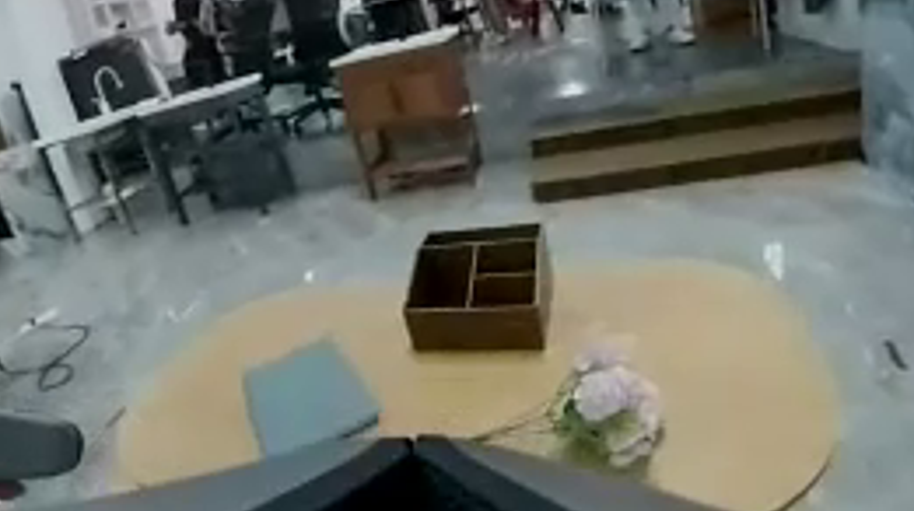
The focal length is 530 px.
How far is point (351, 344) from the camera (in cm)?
79.5
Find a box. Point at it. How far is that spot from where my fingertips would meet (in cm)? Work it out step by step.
Where the fingertips would meet: at (378, 428), depth ≈ 10.7 cm
Box: at (481, 292), depth ≈ 72.9 cm
Forward = object depth − fingertip depth = 72.9 − 10.7 = 62.2 cm
Right of the fingertips ≈ 10.5 cm
Down from the fingertips ≈ 10.5 cm
Straight-line distance = √(forward² + right² + down²) = √(62.2² + 10.5² + 10.5²) = 63.9 cm
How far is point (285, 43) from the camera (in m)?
3.75
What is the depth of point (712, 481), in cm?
41.8
